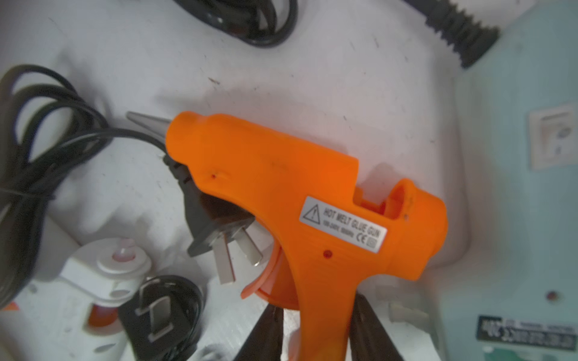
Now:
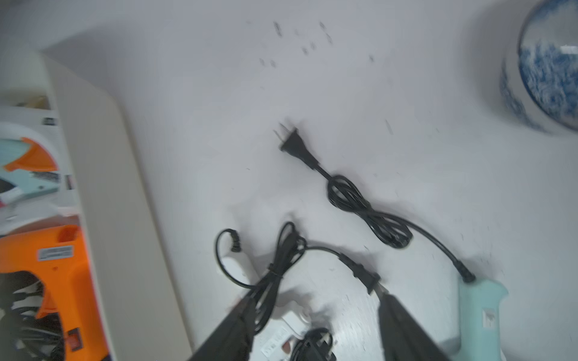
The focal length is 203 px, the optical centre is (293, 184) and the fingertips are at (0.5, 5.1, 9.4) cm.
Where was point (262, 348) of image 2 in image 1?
[53, 335]
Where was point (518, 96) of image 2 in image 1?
out of view
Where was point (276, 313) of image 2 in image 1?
[45, 270]
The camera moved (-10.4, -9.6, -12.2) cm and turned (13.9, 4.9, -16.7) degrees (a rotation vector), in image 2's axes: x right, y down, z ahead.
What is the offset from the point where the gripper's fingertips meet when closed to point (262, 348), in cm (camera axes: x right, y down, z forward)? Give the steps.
Same point in image 1: (53, 335)
Lens distortion: small
Corrected for the turn = (53, 335) rotated by (-13.9, -4.9, 16.7) degrees = (-113, 343)
Shift in x = -113 - 262 = -375 px
Pixels from centre = -113 - 293 = -406 px
Depth = (focal length * move right - pixels from centre * move ahead) / shift = (203 * (-10.4) - (-406) * (-12.2)) / (-375) = (-2111.2 - 4953.2) / (-375) = -7064.4 / (-375) = 18.8 cm
Right of the camera ~ -2.9 cm
Down from the camera ~ 14.2 cm
Offset = (right, down, depth) - fingertips = (-2.9, 14.2, 18.8) - (0.5, 5.1, 9.4) = (-3.4, 9.1, 9.4) cm
Between the fingers? no
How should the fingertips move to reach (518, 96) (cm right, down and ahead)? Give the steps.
Same point in image 1: out of view, so can't triangulate
Depth by eye ~ 18.0 cm
Right of the camera ~ 20.1 cm
Down from the camera ~ -7.4 cm
Offset = (right, down, depth) - fingertips = (20.1, -7.4, 18.0) - (0.5, 5.1, 9.4) = (19.6, -12.5, 8.6) cm
Between the fingers? no
